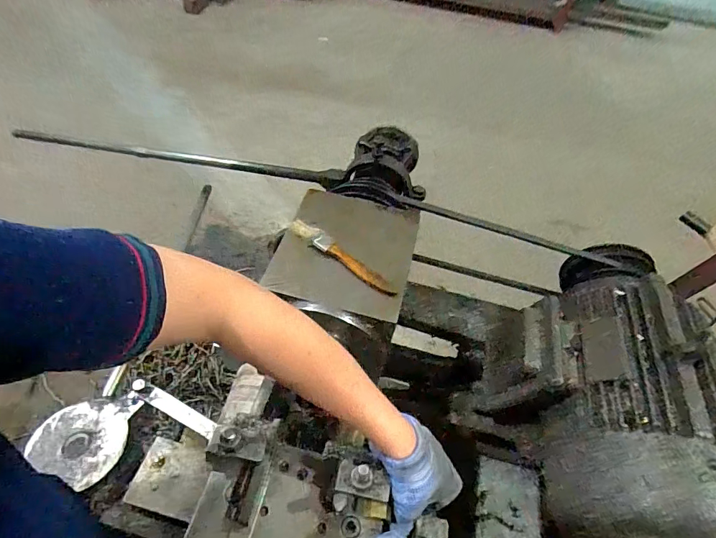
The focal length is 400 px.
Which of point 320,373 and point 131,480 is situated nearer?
point 320,373

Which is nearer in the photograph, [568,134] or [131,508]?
[131,508]

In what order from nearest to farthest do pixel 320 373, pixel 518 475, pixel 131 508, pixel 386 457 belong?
pixel 320 373 → pixel 386 457 → pixel 131 508 → pixel 518 475

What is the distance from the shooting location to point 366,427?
1.166 feet

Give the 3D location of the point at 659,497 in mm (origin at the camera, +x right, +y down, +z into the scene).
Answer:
(268, 203, 359)

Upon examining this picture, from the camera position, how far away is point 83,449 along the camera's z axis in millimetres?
437

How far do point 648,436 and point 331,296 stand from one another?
0.341m

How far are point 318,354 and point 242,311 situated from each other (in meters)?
0.073

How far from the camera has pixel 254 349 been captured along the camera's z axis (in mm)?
307

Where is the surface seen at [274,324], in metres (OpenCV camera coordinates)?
(-0.065, 0.044, 0.315)

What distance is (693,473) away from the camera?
14.23 inches

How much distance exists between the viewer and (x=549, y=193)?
1.711 metres

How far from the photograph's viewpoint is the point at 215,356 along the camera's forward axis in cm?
128.5

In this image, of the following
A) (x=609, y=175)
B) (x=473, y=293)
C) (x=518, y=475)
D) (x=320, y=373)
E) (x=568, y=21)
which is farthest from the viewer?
(x=609, y=175)

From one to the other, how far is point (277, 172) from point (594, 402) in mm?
559

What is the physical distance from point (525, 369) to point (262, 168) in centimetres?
51.5

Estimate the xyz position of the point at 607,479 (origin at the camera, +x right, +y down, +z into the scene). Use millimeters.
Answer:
(241, 203, 389)

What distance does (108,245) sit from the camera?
0.248 metres

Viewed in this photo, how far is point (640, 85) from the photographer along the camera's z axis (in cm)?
134.1

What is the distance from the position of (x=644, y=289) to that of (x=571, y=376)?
0.152m

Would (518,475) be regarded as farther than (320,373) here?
Yes

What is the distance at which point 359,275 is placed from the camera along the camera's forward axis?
45.2 centimetres

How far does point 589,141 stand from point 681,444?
1389mm
